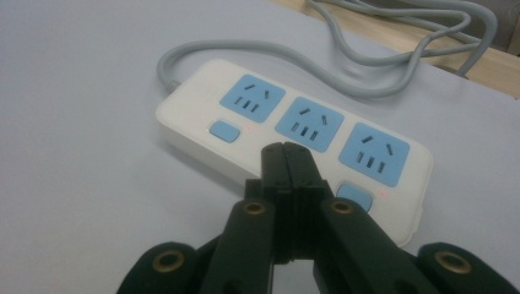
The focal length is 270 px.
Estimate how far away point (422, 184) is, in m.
0.14
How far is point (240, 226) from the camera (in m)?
0.06
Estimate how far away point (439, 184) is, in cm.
17.9
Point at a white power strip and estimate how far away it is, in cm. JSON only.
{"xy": [202, 130], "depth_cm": 16.6}
